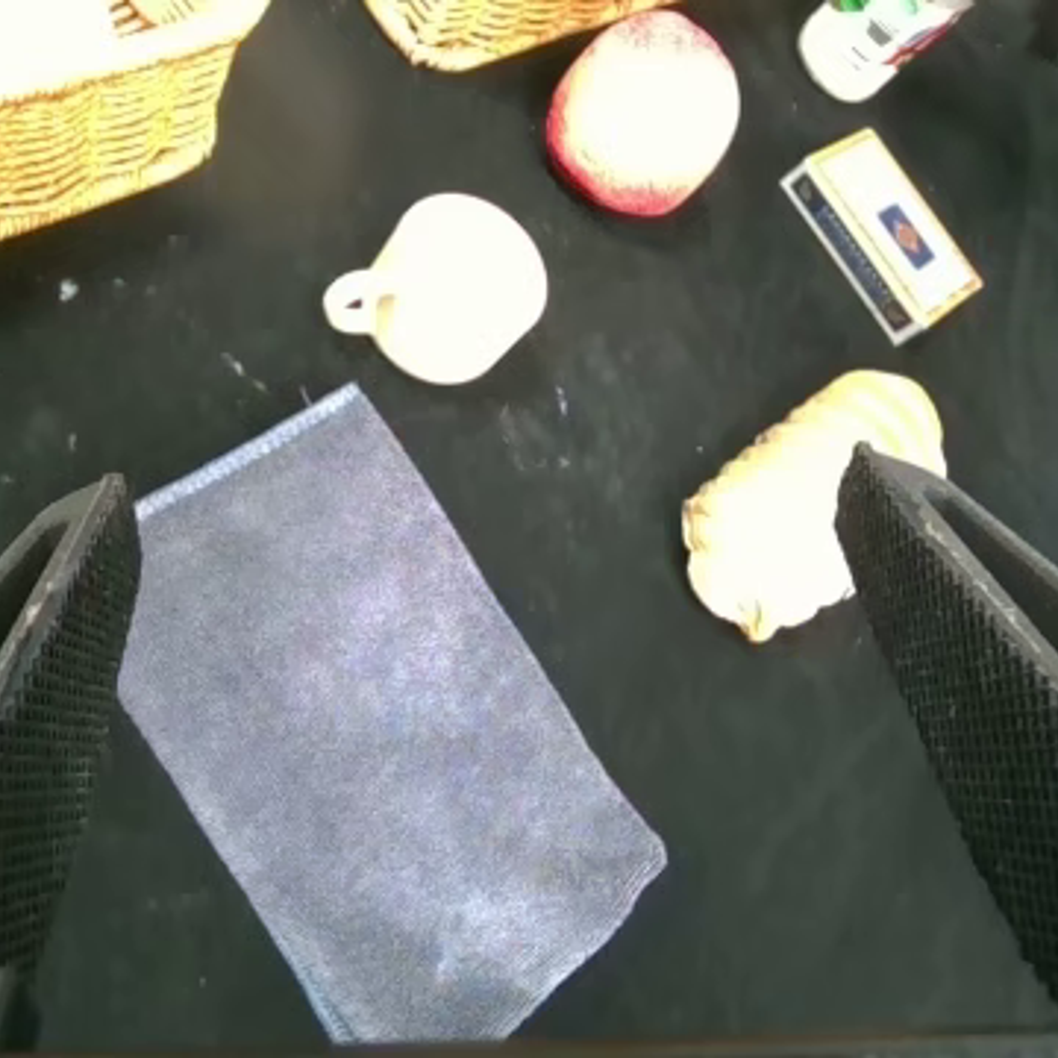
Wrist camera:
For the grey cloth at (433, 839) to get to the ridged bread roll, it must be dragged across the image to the right.
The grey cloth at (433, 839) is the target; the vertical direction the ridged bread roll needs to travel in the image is down.
